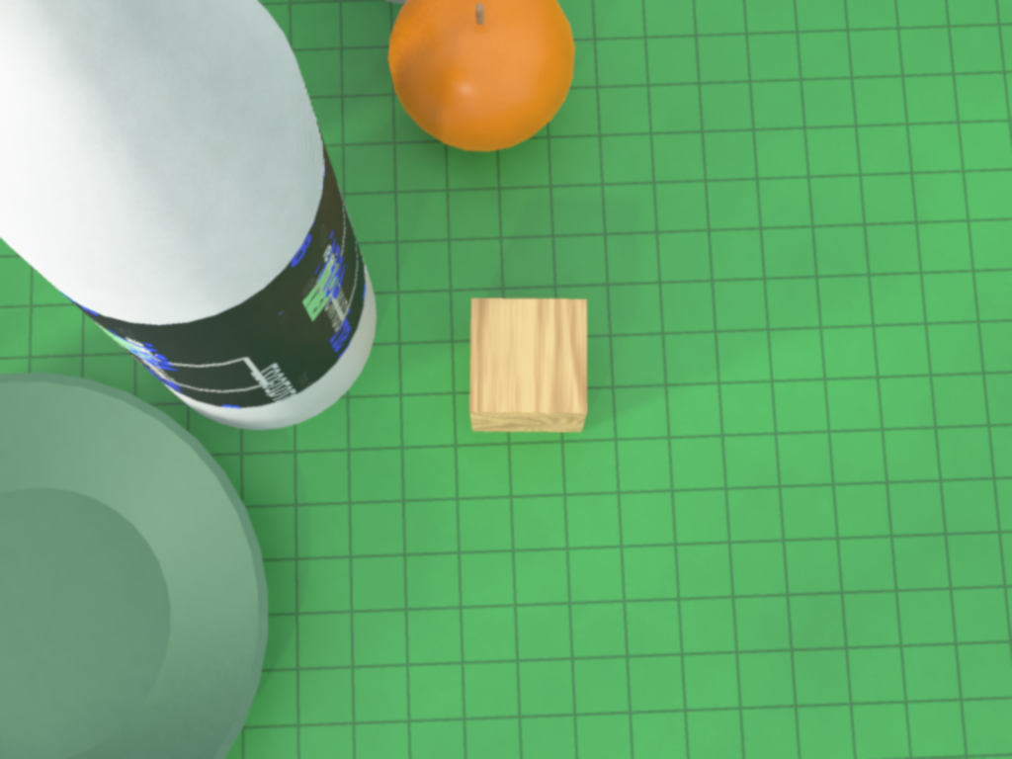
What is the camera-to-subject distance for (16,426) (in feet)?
1.634

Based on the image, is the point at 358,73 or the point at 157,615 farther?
the point at 358,73

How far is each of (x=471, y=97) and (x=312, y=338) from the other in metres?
0.101

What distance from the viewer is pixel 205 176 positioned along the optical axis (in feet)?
1.031

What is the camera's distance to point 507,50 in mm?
481

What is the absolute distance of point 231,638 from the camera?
0.482 m

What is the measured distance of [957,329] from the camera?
519 millimetres

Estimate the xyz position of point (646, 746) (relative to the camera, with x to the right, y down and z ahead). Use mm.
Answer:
(45, 116, 493)

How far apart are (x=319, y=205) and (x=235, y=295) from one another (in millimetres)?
31

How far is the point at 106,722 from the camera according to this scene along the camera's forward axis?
1.609 feet

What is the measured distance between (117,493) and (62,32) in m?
0.262

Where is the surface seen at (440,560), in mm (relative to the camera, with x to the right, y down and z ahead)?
(-21, 59, 504)

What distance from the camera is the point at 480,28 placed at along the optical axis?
1.578 ft

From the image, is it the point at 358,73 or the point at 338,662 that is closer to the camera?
the point at 338,662

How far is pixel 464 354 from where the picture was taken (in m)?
0.518

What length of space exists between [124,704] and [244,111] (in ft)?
0.802
